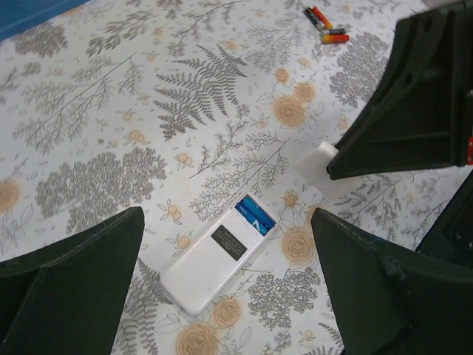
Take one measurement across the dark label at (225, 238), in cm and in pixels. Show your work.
Actual size ~ 3.6 cm
Edge pixels: (216, 230), (242, 254)
Size in the image = sqrt((242 - 216)**2 + (254 - 230)**2) = 35 px
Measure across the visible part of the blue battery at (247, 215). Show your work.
Actual size ~ 4.4 cm
Edge pixels: (237, 204), (266, 234)
Size in the image = sqrt((266 - 237)**2 + (234 - 204)**2) = 42 px
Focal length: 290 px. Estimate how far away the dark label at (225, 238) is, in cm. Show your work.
Distance from the camera = focal length * actual size / size in the image = 290 * 3.6 / 35 = 29.8 cm
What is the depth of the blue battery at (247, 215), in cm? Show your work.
Distance from the camera = focal length * actual size / size in the image = 290 * 4.4 / 42 = 30.4 cm
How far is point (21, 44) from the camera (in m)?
0.33
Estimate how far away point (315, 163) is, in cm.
22.9
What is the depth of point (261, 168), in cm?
34.7
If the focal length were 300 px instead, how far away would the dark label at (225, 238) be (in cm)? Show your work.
Distance from the camera = focal length * actual size / size in the image = 300 * 3.6 / 35 = 30.9 cm
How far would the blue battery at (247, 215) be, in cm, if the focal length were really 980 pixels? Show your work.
Distance from the camera = focal length * actual size / size in the image = 980 * 4.4 / 42 = 102.7 cm
